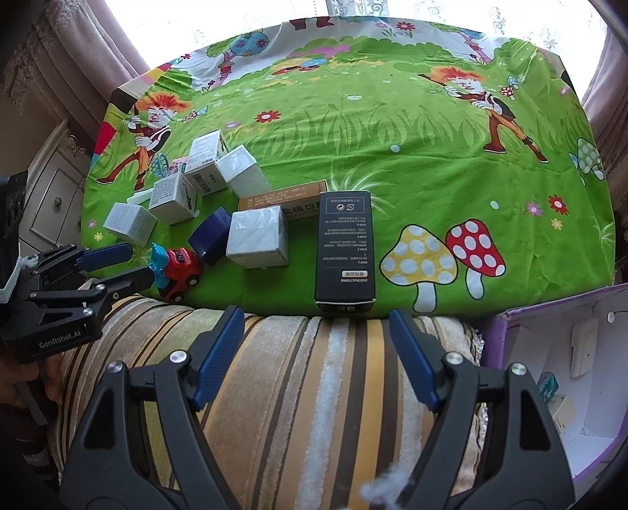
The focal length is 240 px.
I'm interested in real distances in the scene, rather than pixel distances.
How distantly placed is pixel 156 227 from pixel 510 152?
45.9 centimetres

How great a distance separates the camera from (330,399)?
101 mm

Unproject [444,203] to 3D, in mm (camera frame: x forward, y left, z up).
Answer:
(201, -118, 37)

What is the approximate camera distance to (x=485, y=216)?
0.616 ft

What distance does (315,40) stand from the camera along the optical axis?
1.378 feet

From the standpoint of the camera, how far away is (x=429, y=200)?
206 millimetres

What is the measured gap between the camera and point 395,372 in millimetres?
112

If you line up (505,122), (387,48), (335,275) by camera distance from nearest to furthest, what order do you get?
(335,275) → (505,122) → (387,48)

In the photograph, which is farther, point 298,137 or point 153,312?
point 298,137

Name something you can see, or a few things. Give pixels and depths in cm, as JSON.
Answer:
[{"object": "striped cushion", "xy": [314, 392], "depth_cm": 10.5}, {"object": "black box", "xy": [345, 247], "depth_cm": 15.9}]

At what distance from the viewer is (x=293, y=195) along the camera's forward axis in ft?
0.643

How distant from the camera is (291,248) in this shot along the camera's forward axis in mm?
211

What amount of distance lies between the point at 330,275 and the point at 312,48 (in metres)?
0.540

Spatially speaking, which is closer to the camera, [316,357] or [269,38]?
[316,357]

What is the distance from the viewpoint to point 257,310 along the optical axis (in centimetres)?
19.6

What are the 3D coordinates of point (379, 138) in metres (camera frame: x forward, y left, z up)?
(0.250, -0.070, 0.120)

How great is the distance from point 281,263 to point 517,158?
302 mm

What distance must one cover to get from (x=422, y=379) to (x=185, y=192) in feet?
0.889
